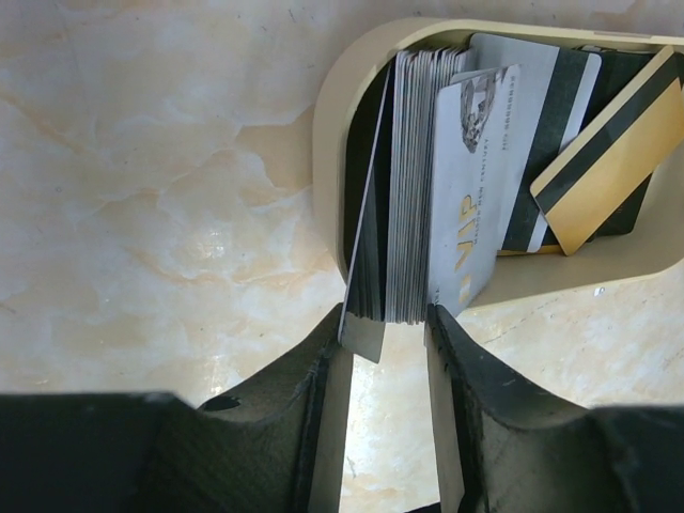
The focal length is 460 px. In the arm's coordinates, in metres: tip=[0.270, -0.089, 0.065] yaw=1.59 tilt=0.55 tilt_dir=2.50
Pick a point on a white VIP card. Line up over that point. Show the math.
White VIP card: at (475, 181)
Where the gripper would land: (389, 316)
Error right in the image ≈ 0.031 m
Error up in the image ≈ 0.040 m
Image right, in the arm's axes = (cos(yaw), sin(yaw)) = (cos(1.59), sin(1.59)) = (-0.019, 1.000)
Image up, in the arm's axes = (-sin(yaw), cos(yaw)) = (-1.000, -0.019)
Move = error right × image right + error up × image up = 0.031 × (-0.019, 1.000) + 0.040 × (-1.000, -0.019) = (-0.041, 0.030) m
Target = tip + move = (0.270, -0.089) + (-0.041, 0.030) = (0.229, -0.059) m
Length of the move = √((-0.041)² + 0.030²) = 0.051 m
Lined up before moving (within 0.02 m)? 0.051 ≥ 0.02, so no
